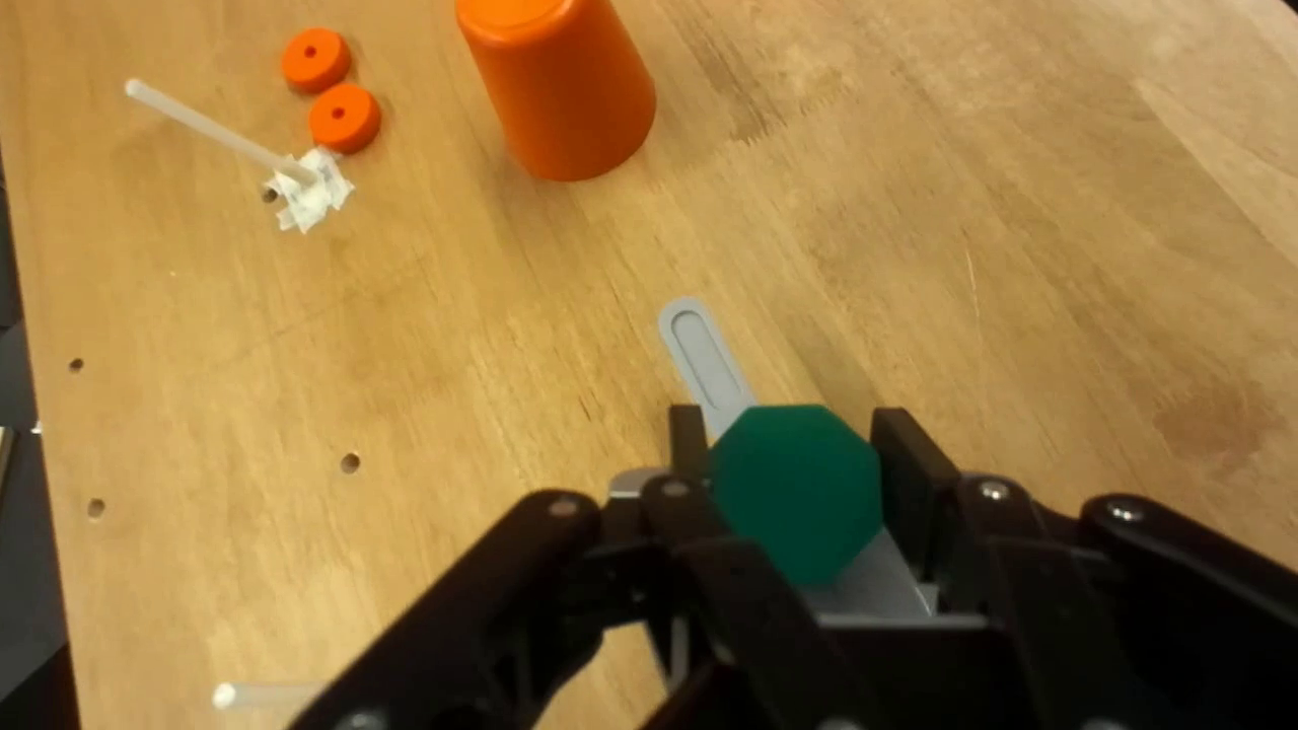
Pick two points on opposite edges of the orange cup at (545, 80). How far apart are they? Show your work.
Actual span: about 6.6 cm
Edge pixels: (492, 102), (633, 44)
Apparent span = sqrt((633 - 492)^2 + (102 - 44)^2) = 152 px
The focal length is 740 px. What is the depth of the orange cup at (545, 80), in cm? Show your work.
Distance from the camera = focal length * actual span / apparent span = 740 * 6.6 / 152 = 32.1 cm
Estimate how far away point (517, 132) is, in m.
0.338
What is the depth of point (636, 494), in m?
0.135
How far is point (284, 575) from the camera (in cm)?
32.9
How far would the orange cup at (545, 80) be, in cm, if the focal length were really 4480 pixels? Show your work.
Distance from the camera = focal length * actual span / apparent span = 4480 * 6.6 / 152 = 194.5 cm
